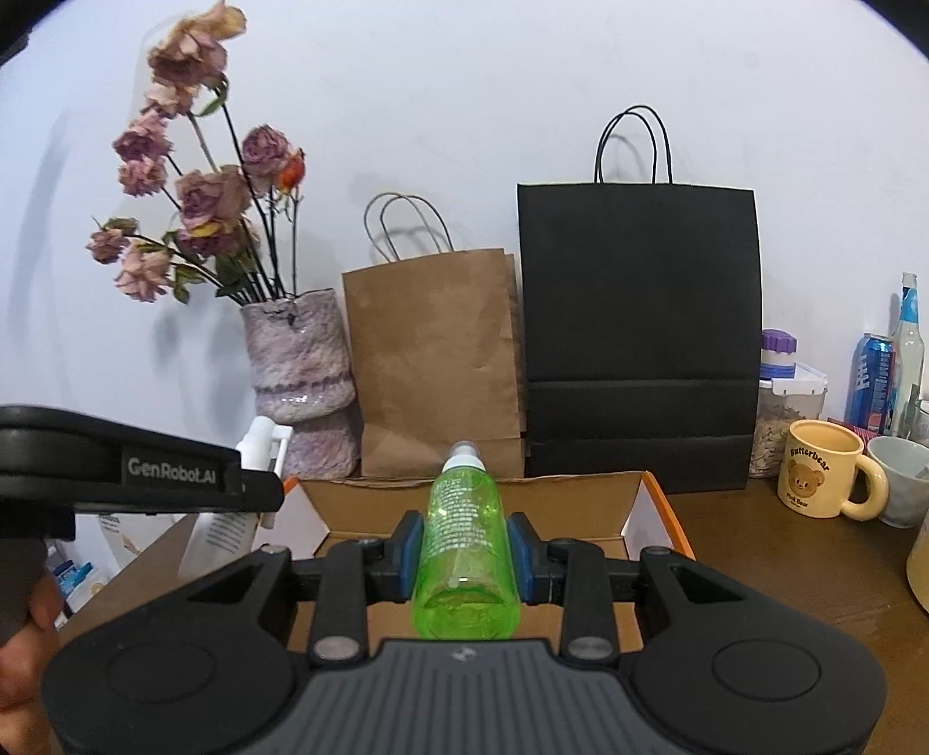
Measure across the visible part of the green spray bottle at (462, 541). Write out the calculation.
Actual size ~ 2.6 cm
Opposite edges: (421, 541), (508, 541)
Size in pixels = 508 - 421 = 87 px
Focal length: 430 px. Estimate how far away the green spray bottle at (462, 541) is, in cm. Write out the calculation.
Depth = focal length * actual size / size in pixels = 430 * 2.6 / 87 = 12.9 cm
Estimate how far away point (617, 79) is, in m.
0.386
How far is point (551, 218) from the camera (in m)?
0.379
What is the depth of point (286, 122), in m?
0.471
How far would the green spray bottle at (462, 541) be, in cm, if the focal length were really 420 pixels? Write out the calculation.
Depth = focal length * actual size / size in pixels = 420 * 2.6 / 87 = 12.6 cm
